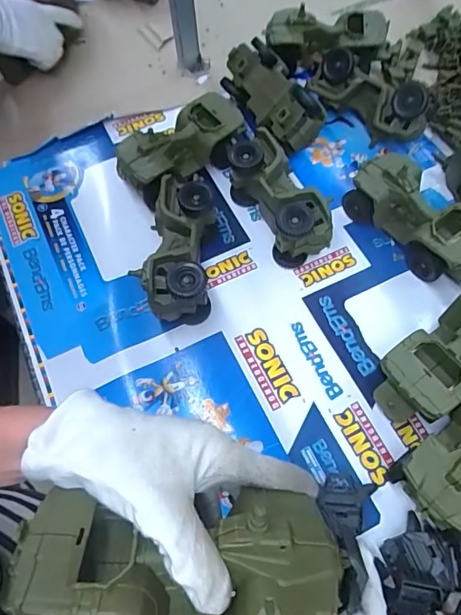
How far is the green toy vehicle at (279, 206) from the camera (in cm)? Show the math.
Opposite edges: (238, 141), (317, 254)
True size ≈ 17.5 cm
Apparent size = √((317 − 238)² + (254 − 141)²) = 138 px
Focal length ≈ 470 px
Distance from the camera = focal length × true size ÷ apparent size = 470 × 17.5 ÷ 138 = 59.6 cm
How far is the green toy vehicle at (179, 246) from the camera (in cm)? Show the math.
Opposite edges: (172, 175), (164, 321)
True size ≈ 17.9 cm
Apparent size = √((172 − 164)² + (321 − 175)²) = 146 px
Distance from the camera = focal length × true size ÷ apparent size = 470 × 17.9 ÷ 146 = 57.6 cm
